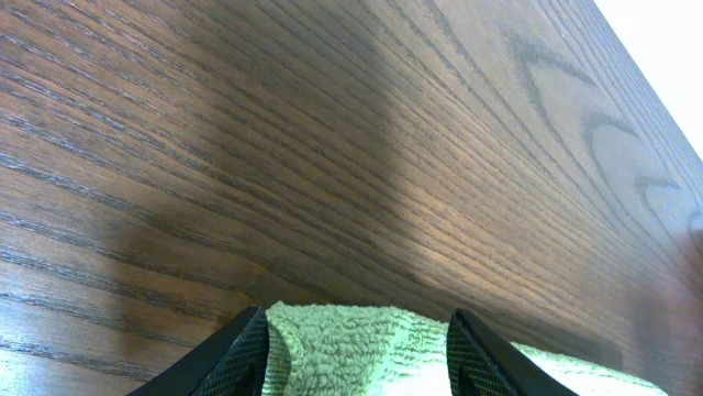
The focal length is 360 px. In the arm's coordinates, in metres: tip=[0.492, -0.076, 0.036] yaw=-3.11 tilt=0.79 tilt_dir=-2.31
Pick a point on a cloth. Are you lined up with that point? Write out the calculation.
Cloth: at (345, 350)
Where the gripper would land if lowered vertically: (311, 309)
Error right in the image ≈ 0.007 m
Error up in the image ≈ -0.011 m
Image right, in the arm's axes = (cos(yaw), sin(yaw)) = (cos(-3.11), sin(-3.11)) = (-1.000, -0.032)
Image up, in the arm's axes = (-sin(yaw), cos(yaw)) = (0.032, -1.000)
Move = error right × image right + error up × image up = 0.007 × (-1.000, -0.032) + (-0.011) × (0.032, -1.000) = (-0.007, 0.011) m
Target = tip + move = (0.492, -0.076) + (-0.007, 0.011) = (0.485, -0.065) m
Distance to move = √((-0.007)² + 0.011²) = 0.013 m
Lined up (within 0.02 m)? 0.013 < 0.02, so yes
